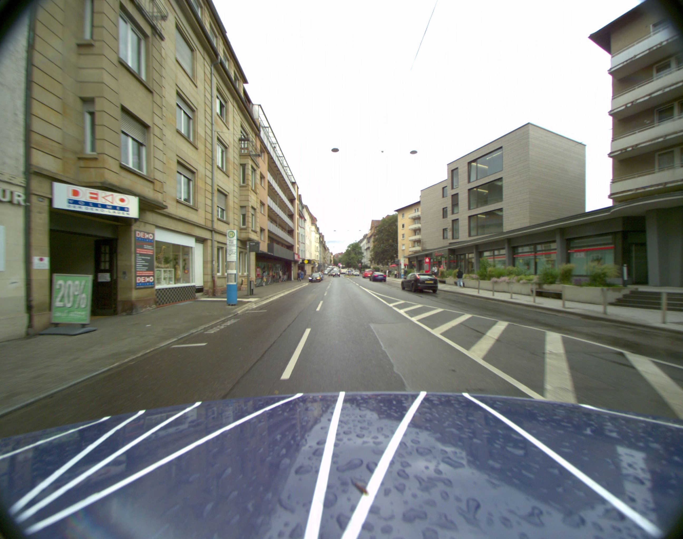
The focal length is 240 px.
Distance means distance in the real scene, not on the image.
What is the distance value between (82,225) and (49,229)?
912 mm

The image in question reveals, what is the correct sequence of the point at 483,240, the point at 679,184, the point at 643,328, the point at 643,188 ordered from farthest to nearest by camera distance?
1. the point at 483,240
2. the point at 643,188
3. the point at 679,184
4. the point at 643,328

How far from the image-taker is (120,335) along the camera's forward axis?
6.56 metres

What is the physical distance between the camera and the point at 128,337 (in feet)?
21.3

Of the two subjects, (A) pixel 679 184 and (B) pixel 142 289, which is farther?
(A) pixel 679 184

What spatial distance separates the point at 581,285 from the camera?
11.5 metres

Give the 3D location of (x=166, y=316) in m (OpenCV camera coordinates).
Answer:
(-6.64, 1.67, 9.04)

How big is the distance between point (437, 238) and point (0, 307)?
145 ft

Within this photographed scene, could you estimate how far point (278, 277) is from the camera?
110 ft

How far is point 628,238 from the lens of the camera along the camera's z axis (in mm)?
15469

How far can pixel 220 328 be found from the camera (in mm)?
7686

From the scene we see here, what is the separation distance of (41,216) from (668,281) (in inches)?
949

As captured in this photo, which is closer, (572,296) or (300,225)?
(572,296)

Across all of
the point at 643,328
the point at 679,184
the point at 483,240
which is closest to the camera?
the point at 643,328

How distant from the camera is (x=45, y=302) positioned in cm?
607

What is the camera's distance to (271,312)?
33.9 feet

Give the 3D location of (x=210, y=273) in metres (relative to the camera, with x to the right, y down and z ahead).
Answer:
(-7.68, 0.05, 13.97)

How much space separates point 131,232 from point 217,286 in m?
6.61

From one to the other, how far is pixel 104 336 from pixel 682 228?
2307cm

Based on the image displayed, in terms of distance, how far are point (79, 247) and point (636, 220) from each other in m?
26.2

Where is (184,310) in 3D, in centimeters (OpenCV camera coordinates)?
(-670, 164, 1013)

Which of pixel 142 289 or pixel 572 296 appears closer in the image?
pixel 142 289

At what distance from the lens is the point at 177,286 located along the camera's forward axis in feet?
38.2
